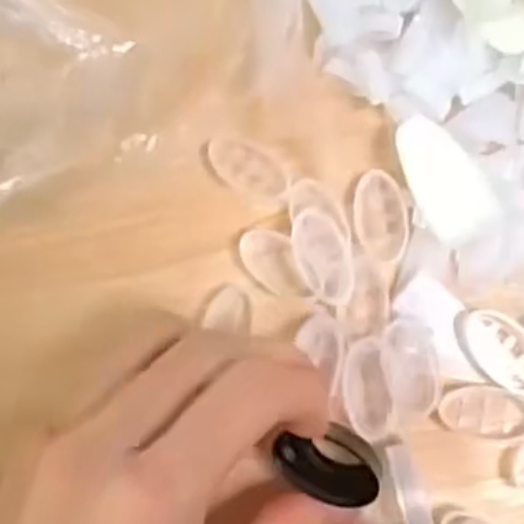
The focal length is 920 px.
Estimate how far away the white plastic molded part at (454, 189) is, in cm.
30.3
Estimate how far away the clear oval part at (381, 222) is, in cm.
31.2
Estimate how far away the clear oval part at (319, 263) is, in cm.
30.5
